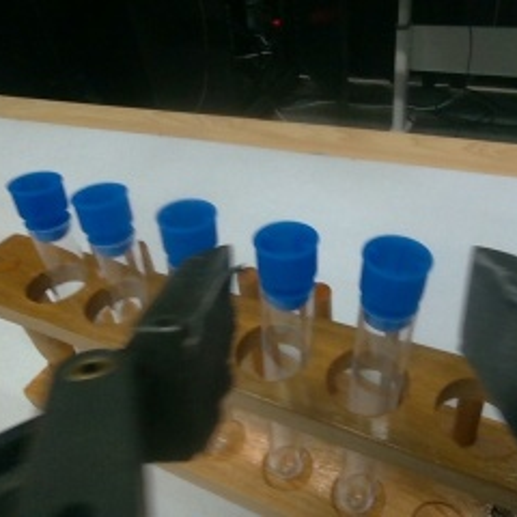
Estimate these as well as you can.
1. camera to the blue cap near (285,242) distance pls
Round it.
12 cm
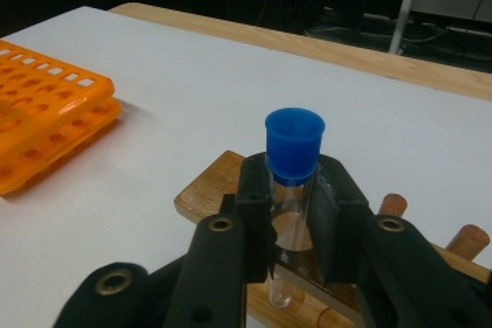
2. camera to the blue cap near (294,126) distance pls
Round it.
7 cm
